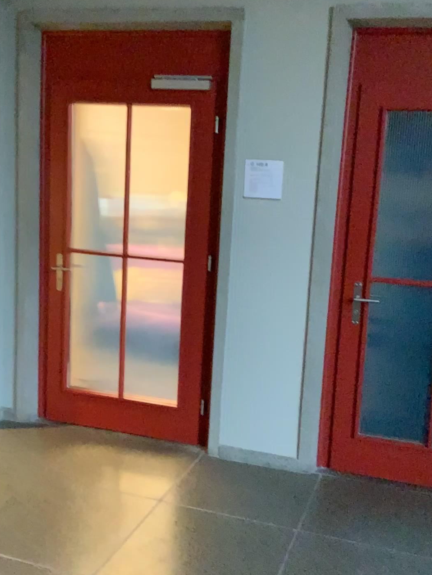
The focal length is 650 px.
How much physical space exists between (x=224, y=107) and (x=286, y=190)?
1.87ft

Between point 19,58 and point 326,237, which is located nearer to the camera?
point 326,237

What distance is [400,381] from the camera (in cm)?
349

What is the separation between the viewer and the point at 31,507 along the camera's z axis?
3064 mm

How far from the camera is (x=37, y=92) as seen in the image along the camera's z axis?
12.8 ft

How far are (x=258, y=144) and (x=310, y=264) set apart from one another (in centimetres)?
70

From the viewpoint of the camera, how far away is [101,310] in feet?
15.3

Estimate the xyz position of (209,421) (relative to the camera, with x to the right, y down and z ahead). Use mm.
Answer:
(-37, 774, 3806)

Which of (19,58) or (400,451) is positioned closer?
(400,451)

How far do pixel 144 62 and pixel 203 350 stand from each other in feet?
5.52

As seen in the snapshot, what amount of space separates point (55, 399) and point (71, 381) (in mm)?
144

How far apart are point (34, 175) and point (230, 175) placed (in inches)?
50.0

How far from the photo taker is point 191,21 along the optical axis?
3.52 meters

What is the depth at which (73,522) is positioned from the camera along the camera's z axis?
2944 millimetres

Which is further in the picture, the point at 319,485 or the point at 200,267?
the point at 200,267

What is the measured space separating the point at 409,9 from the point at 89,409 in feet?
9.47

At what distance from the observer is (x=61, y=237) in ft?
13.1

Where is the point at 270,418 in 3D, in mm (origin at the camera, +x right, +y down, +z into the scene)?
(308, 731, 3668)

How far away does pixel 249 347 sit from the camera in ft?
12.0

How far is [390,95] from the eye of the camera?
327cm

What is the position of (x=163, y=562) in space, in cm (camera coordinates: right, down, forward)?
(-21, 112, 269)
